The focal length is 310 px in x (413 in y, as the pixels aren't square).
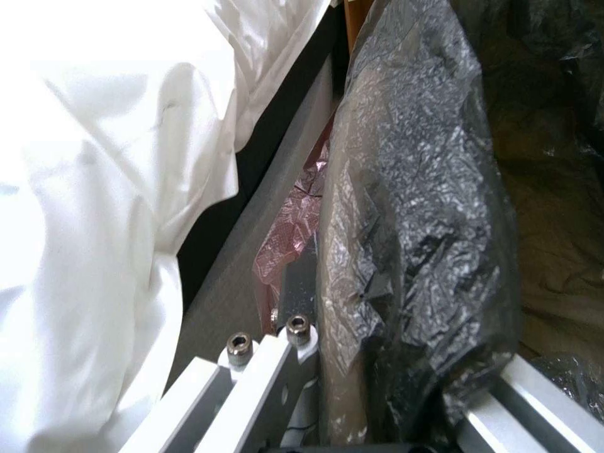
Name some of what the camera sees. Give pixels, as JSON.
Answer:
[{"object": "trash bin", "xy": [343, 265]}]

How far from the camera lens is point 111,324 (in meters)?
0.21

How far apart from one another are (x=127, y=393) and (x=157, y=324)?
53mm

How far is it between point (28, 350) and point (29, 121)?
0.11 meters

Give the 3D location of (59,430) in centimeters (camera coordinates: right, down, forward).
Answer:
(-14.6, 9.1, 18.3)

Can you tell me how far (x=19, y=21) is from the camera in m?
0.24

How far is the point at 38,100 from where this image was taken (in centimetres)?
21.3

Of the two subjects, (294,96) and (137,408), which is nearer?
(137,408)

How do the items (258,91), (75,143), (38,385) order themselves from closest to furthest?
(38,385)
(75,143)
(258,91)

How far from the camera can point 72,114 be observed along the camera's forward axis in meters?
0.23

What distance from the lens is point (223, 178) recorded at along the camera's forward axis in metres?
0.32

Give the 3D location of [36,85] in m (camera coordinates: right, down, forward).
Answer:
(-0.191, -0.077, 0.217)

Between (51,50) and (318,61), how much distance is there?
2.327 ft

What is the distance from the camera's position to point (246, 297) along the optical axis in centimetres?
53.4

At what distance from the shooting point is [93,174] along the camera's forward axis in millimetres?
223

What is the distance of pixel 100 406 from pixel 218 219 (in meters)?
0.31

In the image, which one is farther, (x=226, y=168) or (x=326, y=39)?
(x=326, y=39)

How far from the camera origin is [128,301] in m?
0.24
